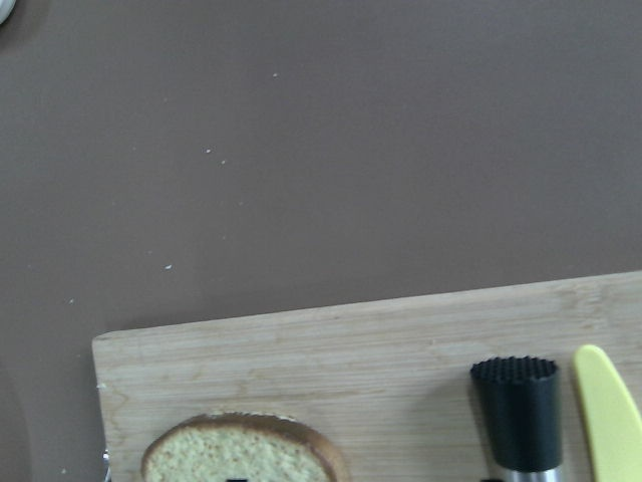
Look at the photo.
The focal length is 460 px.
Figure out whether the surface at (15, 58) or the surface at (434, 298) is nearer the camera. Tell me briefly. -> It looks like the surface at (434, 298) is nearer.
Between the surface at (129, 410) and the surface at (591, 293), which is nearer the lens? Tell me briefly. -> The nearer one is the surface at (591, 293).
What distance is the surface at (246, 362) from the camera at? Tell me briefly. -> Estimated at 23.3 centimeters.
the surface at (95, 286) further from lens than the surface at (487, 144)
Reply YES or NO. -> YES
